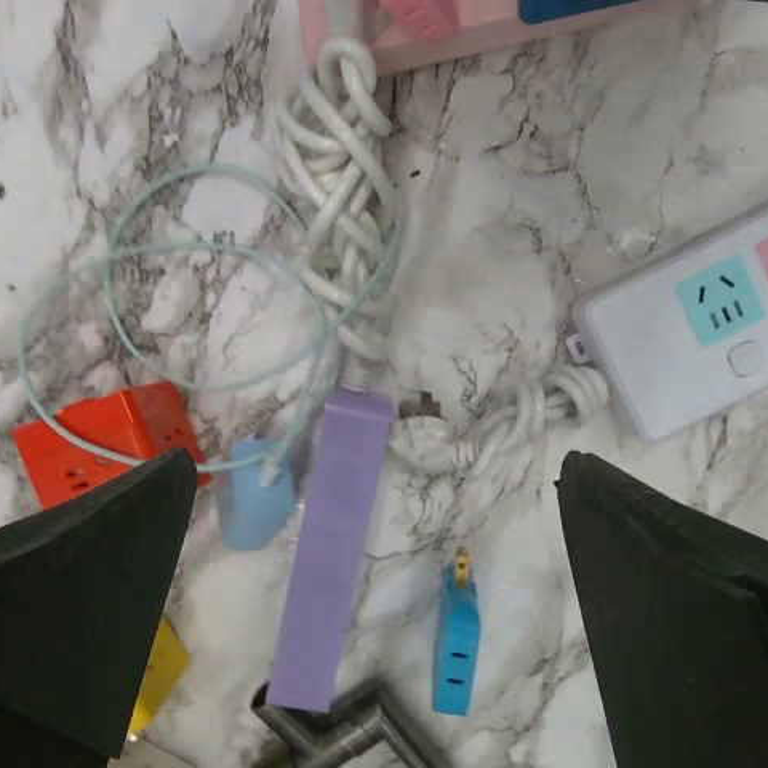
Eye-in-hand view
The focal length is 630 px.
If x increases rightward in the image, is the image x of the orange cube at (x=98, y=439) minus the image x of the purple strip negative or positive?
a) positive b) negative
b)

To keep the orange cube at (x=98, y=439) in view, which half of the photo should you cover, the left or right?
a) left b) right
b)

